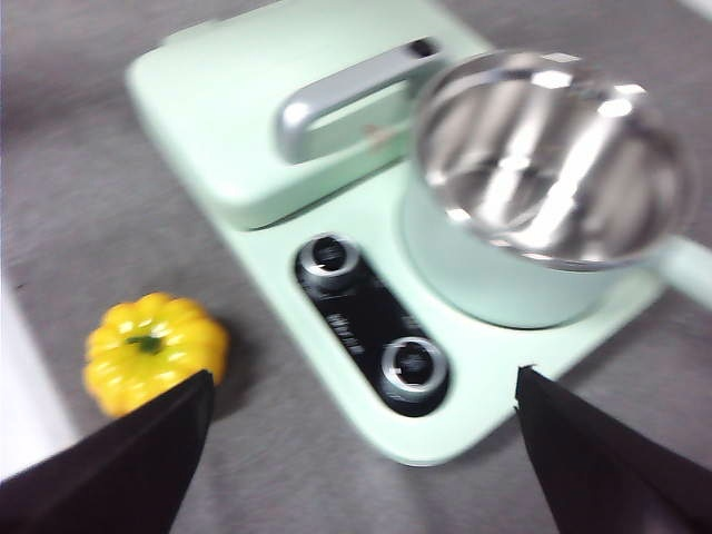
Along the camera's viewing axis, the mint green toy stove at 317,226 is 34.6 centimetres out.
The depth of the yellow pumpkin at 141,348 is 30.4 centimetres.
